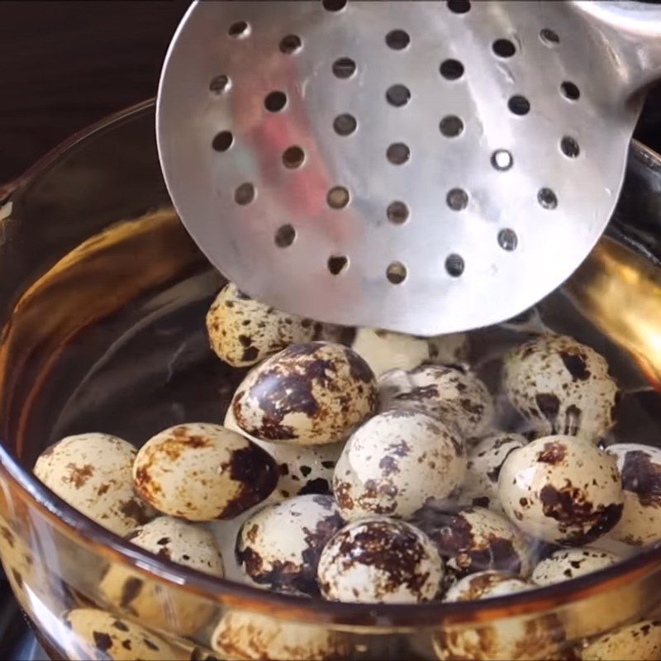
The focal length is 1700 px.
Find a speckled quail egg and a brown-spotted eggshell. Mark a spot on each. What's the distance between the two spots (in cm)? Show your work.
Speckled quail egg: at (202, 473), depth ~ 36.8 cm
Brown-spotted eggshell: at (306, 395), depth ~ 38.3 cm
Difference across the image ~ 2.7 cm
Depth difference = 38.3 - 36.8 = 1.5 cm
Straight-line distance = sqrt(difference across the image**2 + depth difference**2) = sqrt(2.7**2 + 1.5**2) = 3.1 cm
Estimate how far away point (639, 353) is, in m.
0.448
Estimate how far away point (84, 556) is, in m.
0.329
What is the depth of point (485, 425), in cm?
41.4
